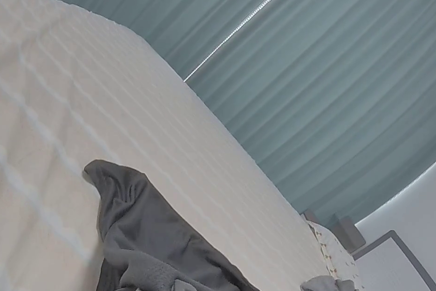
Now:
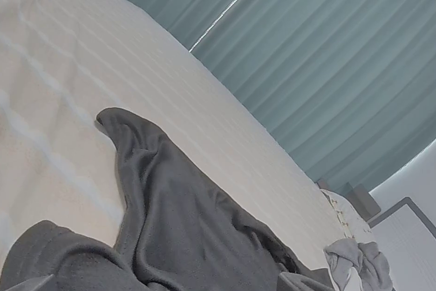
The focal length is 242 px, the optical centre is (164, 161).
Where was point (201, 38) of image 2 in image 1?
[197, 67]
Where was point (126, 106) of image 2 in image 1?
[113, 154]
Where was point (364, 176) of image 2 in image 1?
[351, 207]
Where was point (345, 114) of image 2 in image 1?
[334, 148]
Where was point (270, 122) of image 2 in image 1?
[260, 153]
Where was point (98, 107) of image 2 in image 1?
[86, 157]
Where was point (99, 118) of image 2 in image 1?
[86, 169]
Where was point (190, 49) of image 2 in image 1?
[185, 79]
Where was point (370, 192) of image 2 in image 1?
[356, 224]
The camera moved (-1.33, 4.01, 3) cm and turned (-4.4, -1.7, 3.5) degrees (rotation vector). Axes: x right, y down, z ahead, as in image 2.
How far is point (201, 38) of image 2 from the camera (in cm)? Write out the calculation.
In image 1: (197, 67)
Lens distortion: too large to triangulate
Estimated depth ≈ 144.9 cm
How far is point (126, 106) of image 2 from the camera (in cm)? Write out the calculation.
In image 1: (113, 154)
Lens distortion: small
Without the rotation = (113, 154) rotated by (4.4, 1.7, -3.5) degrees = (119, 138)
Parallax in y = 138 - 106 = 32 px
Pixels from centre = 138 - 161 = -23 px
Depth = (focal length · move down - pixels from centre · move ahead) / parallax = (242 · 4.01 - (-23) · 3) / 32 = (970.42 - (-69)) / 32 = 1039.42 / 32 = 32.5 cm
